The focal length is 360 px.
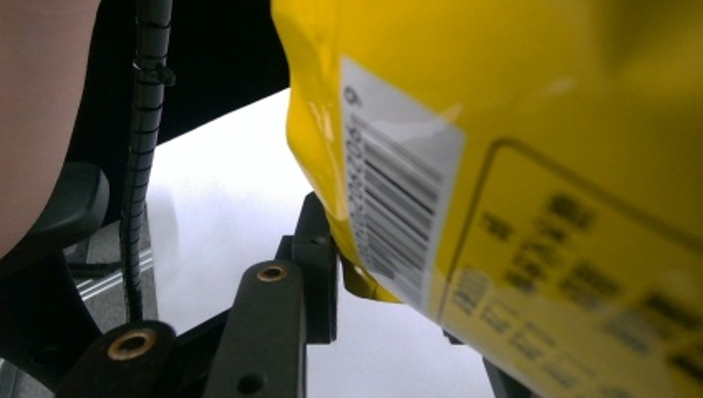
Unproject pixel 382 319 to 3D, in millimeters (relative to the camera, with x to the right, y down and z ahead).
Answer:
(18, 71, 211)

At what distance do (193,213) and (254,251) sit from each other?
0.274 ft

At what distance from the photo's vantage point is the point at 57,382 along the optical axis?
333 mm

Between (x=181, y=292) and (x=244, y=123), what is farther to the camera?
(x=244, y=123)

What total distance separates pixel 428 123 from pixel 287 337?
0.04 m

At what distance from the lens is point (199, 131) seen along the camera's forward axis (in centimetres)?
40.2

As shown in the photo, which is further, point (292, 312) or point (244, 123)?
point (244, 123)

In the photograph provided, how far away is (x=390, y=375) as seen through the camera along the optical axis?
0.19 metres

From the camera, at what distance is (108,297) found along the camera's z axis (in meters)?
1.12

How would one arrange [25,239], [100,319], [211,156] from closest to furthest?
[25,239]
[211,156]
[100,319]

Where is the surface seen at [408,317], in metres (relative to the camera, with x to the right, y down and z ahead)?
(0.033, 0.069, 0.208)

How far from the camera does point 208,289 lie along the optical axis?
0.25 meters

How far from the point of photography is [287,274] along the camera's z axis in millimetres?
77

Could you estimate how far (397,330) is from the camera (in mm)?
204

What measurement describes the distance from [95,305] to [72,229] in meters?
1.11

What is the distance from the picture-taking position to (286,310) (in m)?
0.07

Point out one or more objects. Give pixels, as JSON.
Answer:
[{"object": "barcode label", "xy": [398, 224]}]

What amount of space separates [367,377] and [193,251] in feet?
0.56
